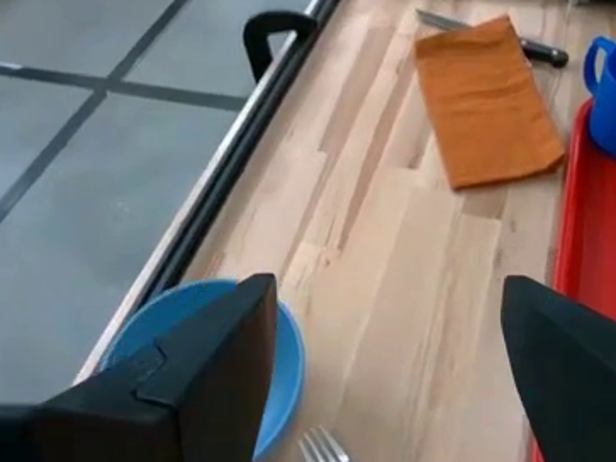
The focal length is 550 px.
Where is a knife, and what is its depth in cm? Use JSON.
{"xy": [538, 51], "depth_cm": 64.4}
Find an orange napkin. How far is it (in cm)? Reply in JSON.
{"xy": [498, 136], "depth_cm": 57.2}
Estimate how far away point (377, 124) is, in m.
0.615
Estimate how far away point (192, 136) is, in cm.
190.2
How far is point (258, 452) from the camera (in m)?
0.361
